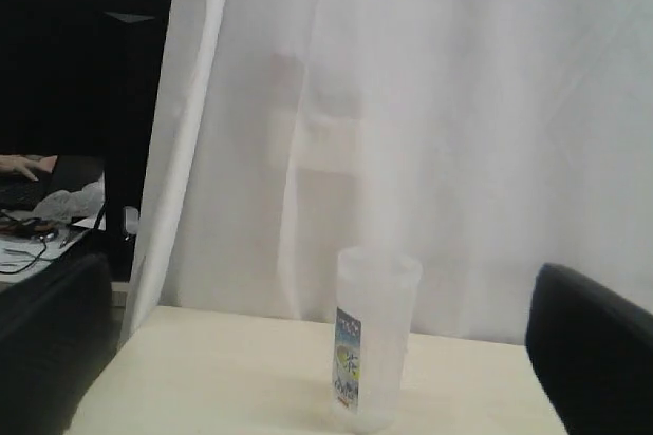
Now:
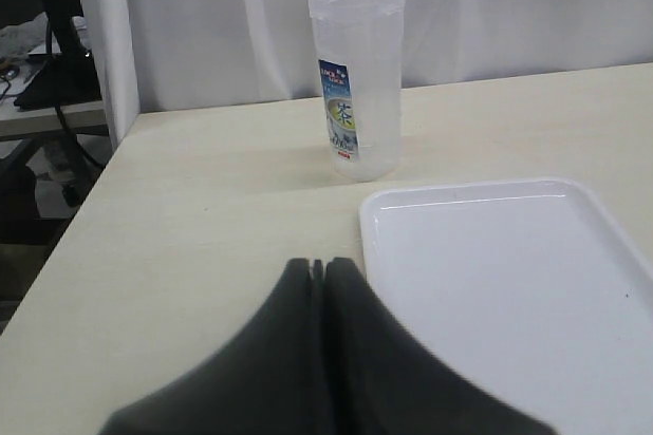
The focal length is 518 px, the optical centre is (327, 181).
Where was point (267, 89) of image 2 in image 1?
[281, 306]
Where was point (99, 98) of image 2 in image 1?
[127, 281]
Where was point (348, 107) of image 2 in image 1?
[355, 357]
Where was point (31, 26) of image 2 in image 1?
[81, 194]
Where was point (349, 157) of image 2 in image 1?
[347, 405]
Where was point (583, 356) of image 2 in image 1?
out of view
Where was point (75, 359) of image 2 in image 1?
out of view
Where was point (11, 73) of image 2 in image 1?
[50, 235]
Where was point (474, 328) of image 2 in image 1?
out of view
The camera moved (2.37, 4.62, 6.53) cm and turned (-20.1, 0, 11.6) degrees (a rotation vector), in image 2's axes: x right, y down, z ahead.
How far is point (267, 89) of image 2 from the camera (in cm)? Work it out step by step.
Same point in image 1: (281, 306)
Lens distortion: small
With the camera's turn undone = (281, 306) rotated by (20.1, 0, -11.6) degrees = (289, 129)
Disparity in y = 129 - 89 = 40 px
Pixels from centre = 129 - 181 = -52 px
Depth = (focal length * move down - pixels from centre * move ahead) / disparity = (518 * 4.62 - (-52) * 6.53) / 40 = (2393.16 - (-339.56)) / 40 = 2732.72 / 40 = 68.3 cm
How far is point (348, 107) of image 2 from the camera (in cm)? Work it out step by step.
Same point in image 1: (355, 357)
Lens distortion: small
With the camera's turn undone = (355, 357) rotated by (20.1, 0, -11.6) degrees = (369, 161)
Disparity in y = 161 - 107 = 54 px
Pixels from centre = 161 - 181 = -20 px
Depth = (focal length * move down - pixels from centre * move ahead) / disparity = (518 * 4.62 - (-20) * 6.53) / 54 = (2393.16 - (-130.6)) / 54 = 2523.76 / 54 = 46.7 cm
